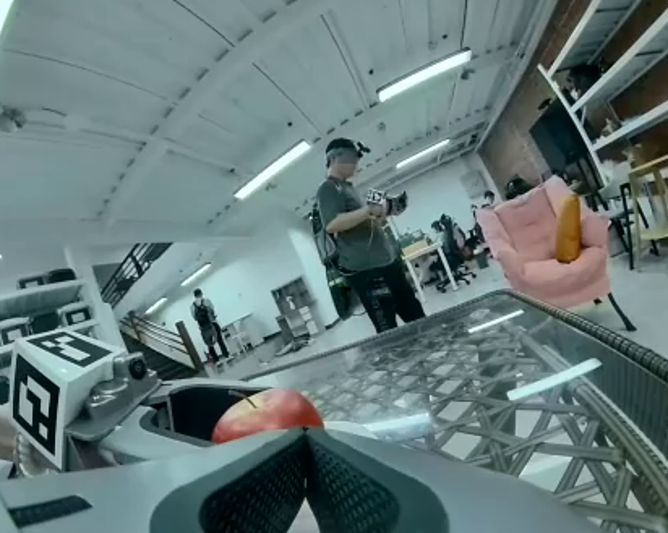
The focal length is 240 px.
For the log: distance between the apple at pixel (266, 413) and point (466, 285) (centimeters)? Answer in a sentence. The distance separating the apple at pixel (266, 413) and point (466, 285) is roughly 408 centimeters.
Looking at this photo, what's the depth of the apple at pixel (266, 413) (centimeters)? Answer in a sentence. From the viewpoint of this photo, the apple at pixel (266, 413) is 14 centimeters away.
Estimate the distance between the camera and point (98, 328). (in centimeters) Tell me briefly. Judging by eye, point (98, 328) is 177 centimeters from the camera.
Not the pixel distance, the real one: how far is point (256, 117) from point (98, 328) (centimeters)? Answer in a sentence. A straight line from point (256, 117) to point (98, 328) would be 292 centimeters long.
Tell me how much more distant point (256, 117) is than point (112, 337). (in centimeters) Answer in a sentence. Relative to the camera, point (256, 117) is deeper than point (112, 337) by 80 centimeters.
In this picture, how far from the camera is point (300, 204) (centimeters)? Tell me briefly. Point (300, 204) lies at roughly 537 centimeters from the camera.
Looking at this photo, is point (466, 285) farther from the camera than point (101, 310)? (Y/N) Y
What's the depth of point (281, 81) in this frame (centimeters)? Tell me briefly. The depth at point (281, 81) is 233 centimeters.
